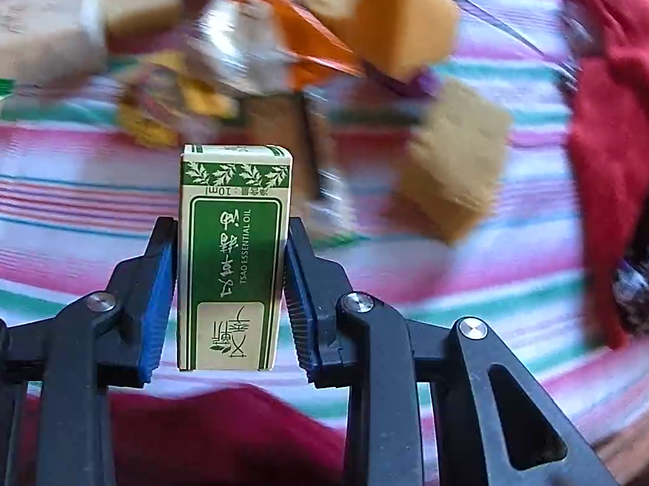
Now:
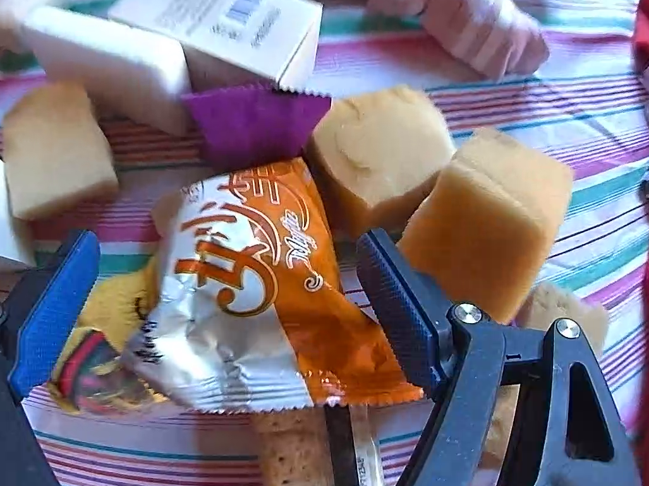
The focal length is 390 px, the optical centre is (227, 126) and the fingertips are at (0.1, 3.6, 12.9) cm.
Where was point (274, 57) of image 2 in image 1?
out of view
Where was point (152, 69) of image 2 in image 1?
out of view
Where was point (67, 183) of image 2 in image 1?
[145, 4]
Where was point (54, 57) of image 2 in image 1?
out of view
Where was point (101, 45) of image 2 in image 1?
out of view
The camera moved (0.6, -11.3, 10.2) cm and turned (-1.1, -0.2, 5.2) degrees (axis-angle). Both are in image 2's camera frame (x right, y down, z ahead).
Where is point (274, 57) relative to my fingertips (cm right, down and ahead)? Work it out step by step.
Match in image 1: out of view, so can't triangulate
Depth by eye ~ 16.1 cm
Right of the camera = (x - centre x) * depth / focal length = (274 - 227) * 16.1 / 390 = 1.9 cm
Down from the camera = (y - centre y) * depth / focal length = (57 - 126) * 16.1 / 390 = -2.8 cm
Offset = (right, down, depth) - fingertips = (1.9, -2.8, 16.1) - (0.1, 3.6, 12.9) = (1.8, -6.4, 3.2) cm
Between the fingers? no
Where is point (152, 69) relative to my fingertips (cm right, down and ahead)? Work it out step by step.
Match in image 1: out of view, so can't triangulate
Depth by eye ~ 16.2 cm
Right of the camera = (x - centre x) * depth / focal length = (152 - 227) * 16.2 / 390 = -3.1 cm
Down from the camera = (y - centre y) * depth / focal length = (69 - 126) * 16.2 / 390 = -2.4 cm
Offset = (right, down, depth) - fingertips = (-3.1, -2.4, 16.2) - (0.1, 3.6, 12.9) = (-3.2, -6.0, 3.3) cm
Between the fingers? no
